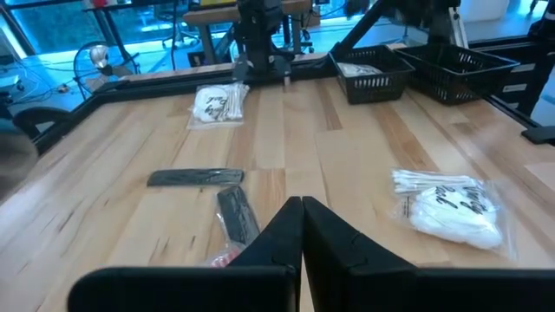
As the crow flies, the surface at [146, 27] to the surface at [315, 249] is 4.59 m.
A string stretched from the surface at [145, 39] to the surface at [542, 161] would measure 4.53 m.
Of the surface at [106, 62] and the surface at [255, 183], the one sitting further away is the surface at [106, 62].
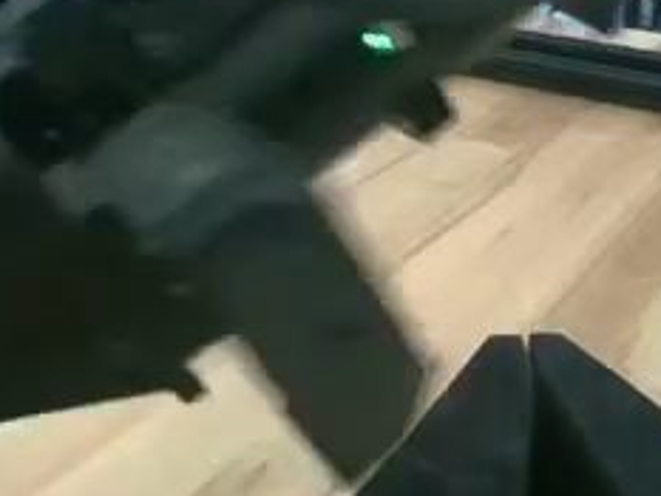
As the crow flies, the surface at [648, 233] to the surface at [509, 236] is 0.07 m.
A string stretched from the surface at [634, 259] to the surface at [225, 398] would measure 0.21 m.
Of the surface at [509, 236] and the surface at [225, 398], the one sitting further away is the surface at [509, 236].
